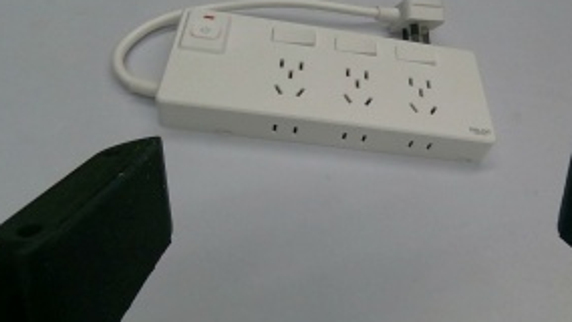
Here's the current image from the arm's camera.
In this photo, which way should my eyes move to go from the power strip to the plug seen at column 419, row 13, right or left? right
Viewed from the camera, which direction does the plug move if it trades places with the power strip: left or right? left
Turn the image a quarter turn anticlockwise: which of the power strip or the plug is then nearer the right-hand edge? the power strip
